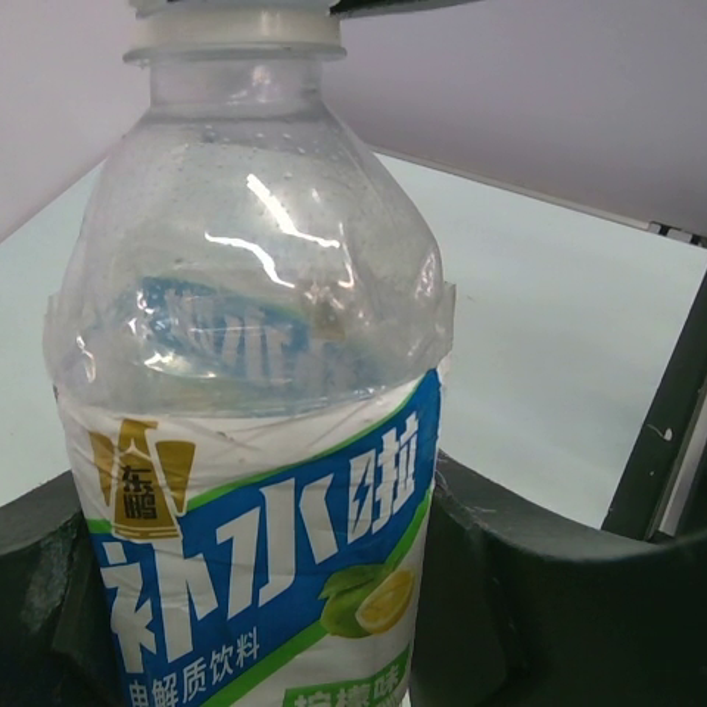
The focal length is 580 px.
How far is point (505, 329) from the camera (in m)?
0.54
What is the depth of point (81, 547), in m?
0.08
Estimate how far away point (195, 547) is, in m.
0.08
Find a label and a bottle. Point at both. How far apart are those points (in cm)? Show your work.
Label: pixel (258, 544), depth ~ 7.9 cm
Bottle: pixel (233, 485), depth ~ 7.6 cm
Gap across the image ~ 0.9 cm
Depth gap = 7.9 - 7.6 = 0.3 cm
Distance = sqrt(gap across the image**2 + depth gap**2) = sqrt(0.9**2 + 0.3**2) = 0.9 cm
